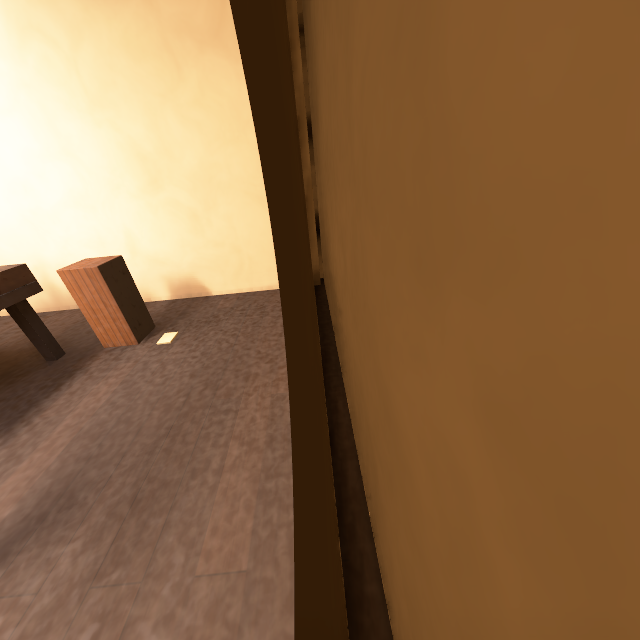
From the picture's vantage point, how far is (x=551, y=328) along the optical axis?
0.142m

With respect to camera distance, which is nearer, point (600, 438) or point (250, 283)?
point (600, 438)

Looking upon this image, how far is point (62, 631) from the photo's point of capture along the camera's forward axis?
2.640 feet

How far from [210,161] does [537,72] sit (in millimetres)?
2826

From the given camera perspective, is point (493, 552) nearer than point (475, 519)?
Yes

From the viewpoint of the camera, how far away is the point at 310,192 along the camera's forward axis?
2.542 metres

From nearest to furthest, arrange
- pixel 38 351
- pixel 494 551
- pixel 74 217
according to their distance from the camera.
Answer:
1. pixel 494 551
2. pixel 38 351
3. pixel 74 217

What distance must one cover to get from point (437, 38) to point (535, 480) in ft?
1.156

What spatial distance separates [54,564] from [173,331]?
5.472 feet

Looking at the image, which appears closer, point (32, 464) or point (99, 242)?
point (32, 464)

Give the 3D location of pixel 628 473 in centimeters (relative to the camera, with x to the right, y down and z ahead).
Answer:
(13.4, 6.6, 11.2)

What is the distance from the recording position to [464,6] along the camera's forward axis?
0.185 m

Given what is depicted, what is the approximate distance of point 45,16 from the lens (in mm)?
1868

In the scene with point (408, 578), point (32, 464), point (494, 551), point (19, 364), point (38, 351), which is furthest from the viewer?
point (38, 351)

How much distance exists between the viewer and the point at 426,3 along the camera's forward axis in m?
0.235

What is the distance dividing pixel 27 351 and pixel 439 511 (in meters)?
3.358

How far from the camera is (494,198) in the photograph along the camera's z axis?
0.573 ft

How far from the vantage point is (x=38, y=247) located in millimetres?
2651

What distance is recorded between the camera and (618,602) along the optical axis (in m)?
0.121

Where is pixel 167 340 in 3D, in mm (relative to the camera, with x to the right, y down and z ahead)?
(-1307, 176, 2209)

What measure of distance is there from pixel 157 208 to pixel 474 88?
3.051m

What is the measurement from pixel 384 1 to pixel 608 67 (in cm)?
38.9

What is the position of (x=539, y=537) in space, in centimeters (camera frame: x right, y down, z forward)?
(14.0, 13.9, 16.5)
